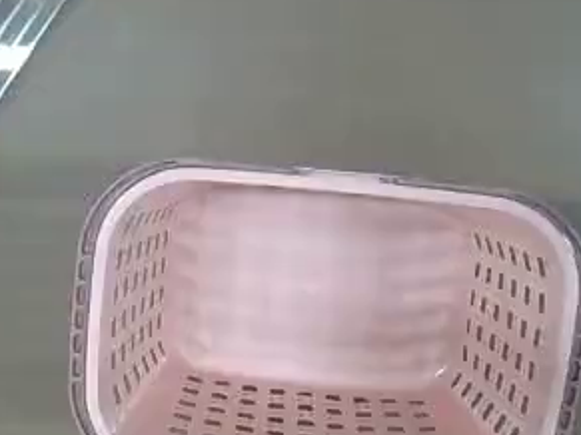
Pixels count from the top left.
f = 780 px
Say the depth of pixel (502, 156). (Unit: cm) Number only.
61.9
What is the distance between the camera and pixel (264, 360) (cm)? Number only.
62.8
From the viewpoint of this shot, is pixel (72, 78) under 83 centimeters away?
Yes.
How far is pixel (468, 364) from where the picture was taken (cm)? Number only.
59.8
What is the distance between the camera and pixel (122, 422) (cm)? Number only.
48.2
